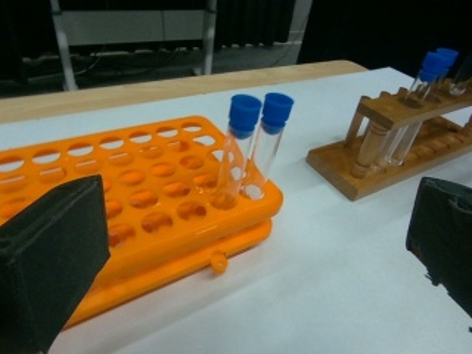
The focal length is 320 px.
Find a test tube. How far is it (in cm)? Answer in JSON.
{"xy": [278, 102], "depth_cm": 17.4}
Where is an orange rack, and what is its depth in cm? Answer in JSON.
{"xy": [176, 236], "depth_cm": 18.1}
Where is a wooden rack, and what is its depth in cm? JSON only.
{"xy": [341, 160], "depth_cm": 32.1}
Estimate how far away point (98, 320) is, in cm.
18.7
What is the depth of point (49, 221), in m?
0.07
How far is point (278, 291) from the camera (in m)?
0.22
